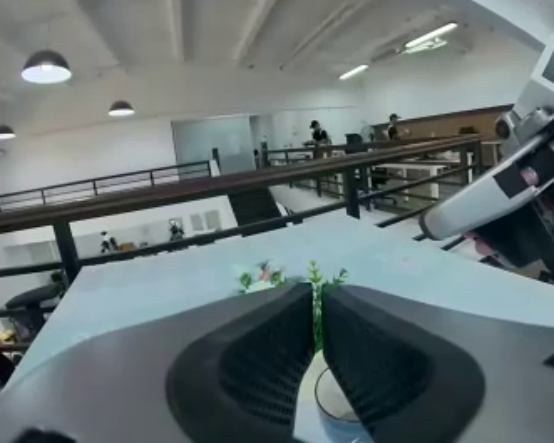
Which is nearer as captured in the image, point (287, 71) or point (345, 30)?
point (345, 30)

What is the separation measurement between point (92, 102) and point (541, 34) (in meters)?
9.027

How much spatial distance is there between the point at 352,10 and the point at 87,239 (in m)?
7.580

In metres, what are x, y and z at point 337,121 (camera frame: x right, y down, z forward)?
(1.514, -2.546, 5.939)

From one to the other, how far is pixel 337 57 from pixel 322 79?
0.769 m

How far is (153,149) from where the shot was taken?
616.9 centimetres

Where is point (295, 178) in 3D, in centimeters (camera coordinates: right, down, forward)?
(8.2, -19.8, 114.5)

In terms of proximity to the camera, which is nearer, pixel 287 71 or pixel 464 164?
pixel 464 164

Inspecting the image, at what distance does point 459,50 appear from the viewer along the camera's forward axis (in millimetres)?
3760

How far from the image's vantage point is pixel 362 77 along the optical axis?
6.057 m

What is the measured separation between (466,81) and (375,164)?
16.698 feet

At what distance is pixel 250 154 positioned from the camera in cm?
646.1

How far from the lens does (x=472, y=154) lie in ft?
5.609

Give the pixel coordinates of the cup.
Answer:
(347, 418)

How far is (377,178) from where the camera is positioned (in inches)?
136.46

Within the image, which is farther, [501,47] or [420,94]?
[420,94]

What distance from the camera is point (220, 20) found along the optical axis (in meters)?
4.010

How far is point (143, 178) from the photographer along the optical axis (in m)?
6.287
